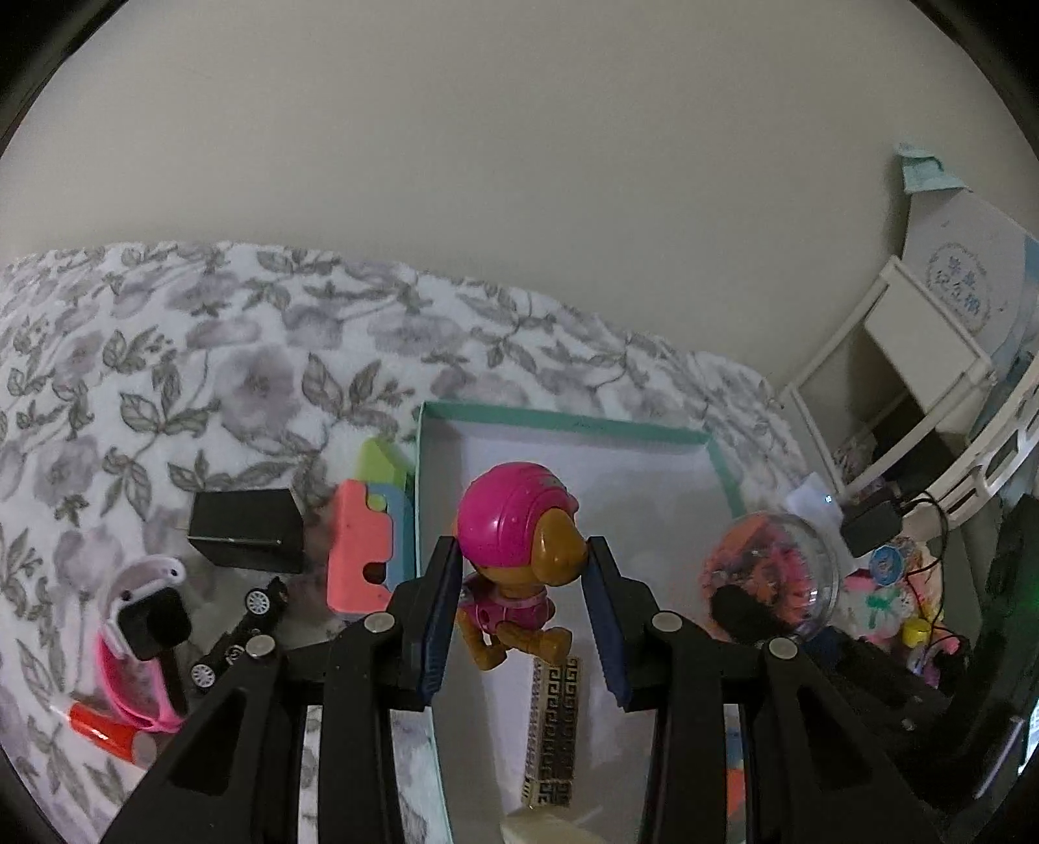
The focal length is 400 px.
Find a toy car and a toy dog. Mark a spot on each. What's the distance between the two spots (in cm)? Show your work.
Toy car: pixel (265, 605), depth ≈ 13.4 cm
Toy dog: pixel (521, 540), depth ≈ 10.6 cm
Offset in the image plane ≈ 11.5 cm
Depth offset = 13.4 - 10.6 = 2.8 cm
Total distance = √(offset in the image plane² + depth offset²) = √(11.5² + 2.8²) = 11.8 cm
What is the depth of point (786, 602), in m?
0.13
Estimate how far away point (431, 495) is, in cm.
22.4
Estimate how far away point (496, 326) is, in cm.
34.1
